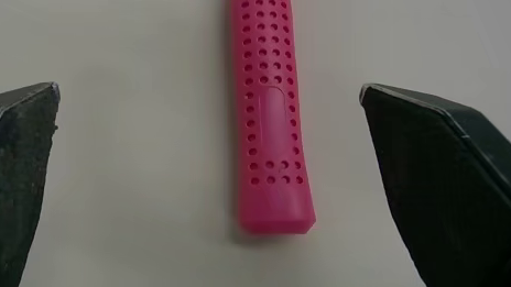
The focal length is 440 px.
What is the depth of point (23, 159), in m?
0.076
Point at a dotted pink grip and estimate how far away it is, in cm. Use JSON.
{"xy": [275, 206], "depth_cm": 12.4}
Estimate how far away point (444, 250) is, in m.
0.069
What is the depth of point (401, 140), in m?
0.082
